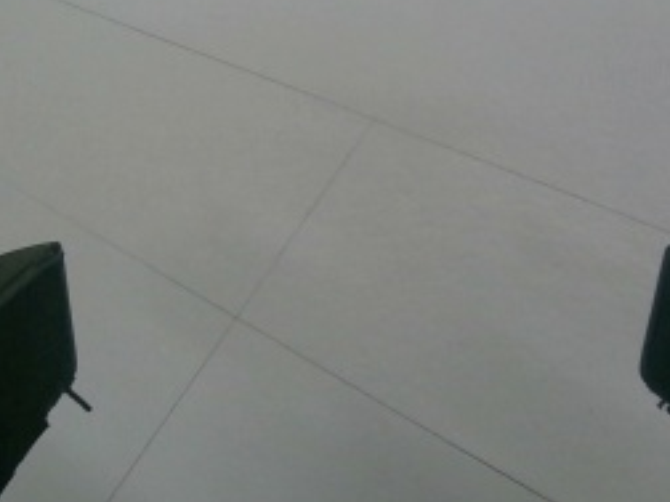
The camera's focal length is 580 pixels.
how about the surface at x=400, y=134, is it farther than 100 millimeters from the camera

Yes.

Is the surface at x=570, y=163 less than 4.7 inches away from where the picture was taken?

No.

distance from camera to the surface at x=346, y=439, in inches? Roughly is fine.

Roughly 7 inches from the viewpoint.

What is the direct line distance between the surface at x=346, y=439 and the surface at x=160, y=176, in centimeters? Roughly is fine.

The distance is about 12 centimeters.

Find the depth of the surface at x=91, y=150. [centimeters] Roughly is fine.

The depth is 23 centimeters.

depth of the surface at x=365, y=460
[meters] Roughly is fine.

0.17 meters.

